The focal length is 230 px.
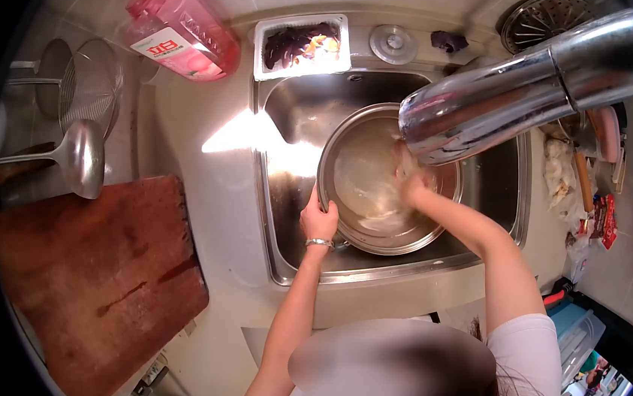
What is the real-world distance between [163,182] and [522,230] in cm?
77.2

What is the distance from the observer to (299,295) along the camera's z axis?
1.170ft

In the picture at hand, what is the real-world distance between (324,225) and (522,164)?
0.485 metres

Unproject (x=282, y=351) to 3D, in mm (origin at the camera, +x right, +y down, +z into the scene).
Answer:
(-58, 233, 294)

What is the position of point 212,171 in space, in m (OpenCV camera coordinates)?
(-0.186, -0.045, 0.380)

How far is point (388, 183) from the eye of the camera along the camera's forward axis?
575 millimetres

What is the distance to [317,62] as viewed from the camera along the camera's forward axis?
12.37 inches

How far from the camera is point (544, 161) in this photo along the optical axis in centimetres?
33.9

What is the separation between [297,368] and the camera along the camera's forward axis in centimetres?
26.7

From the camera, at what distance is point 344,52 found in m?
0.303

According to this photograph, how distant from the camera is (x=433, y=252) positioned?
1.625 feet

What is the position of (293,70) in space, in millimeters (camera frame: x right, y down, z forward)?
(-39, -196, 316)

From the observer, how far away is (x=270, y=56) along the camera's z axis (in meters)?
0.315

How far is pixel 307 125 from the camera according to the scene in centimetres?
56.9
